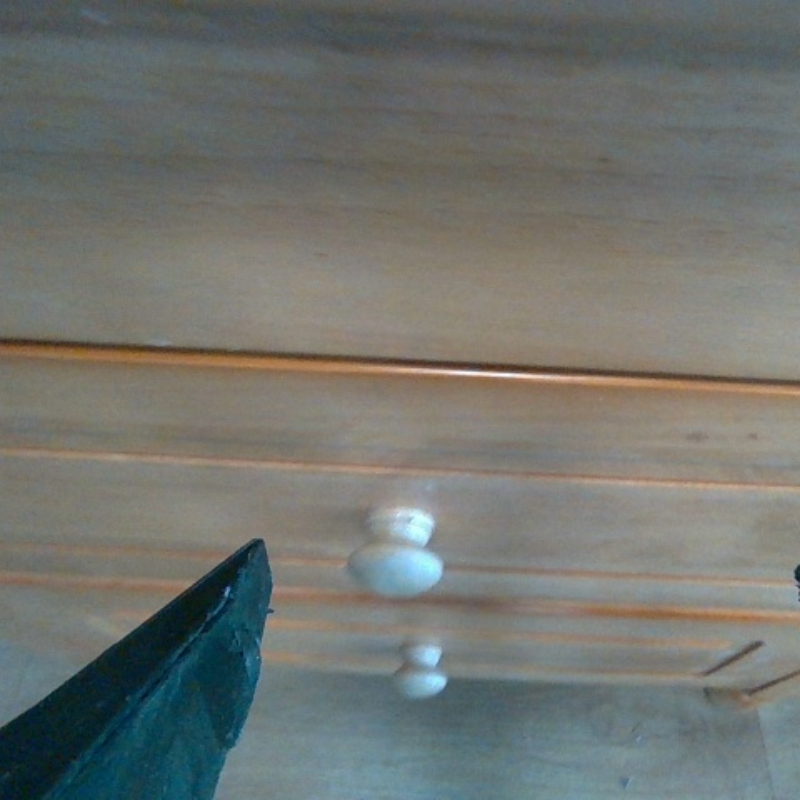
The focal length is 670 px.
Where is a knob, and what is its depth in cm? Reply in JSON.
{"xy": [392, 565], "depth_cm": 17.0}
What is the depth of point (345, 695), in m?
0.471
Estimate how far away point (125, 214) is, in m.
0.090
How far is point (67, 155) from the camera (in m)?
0.082
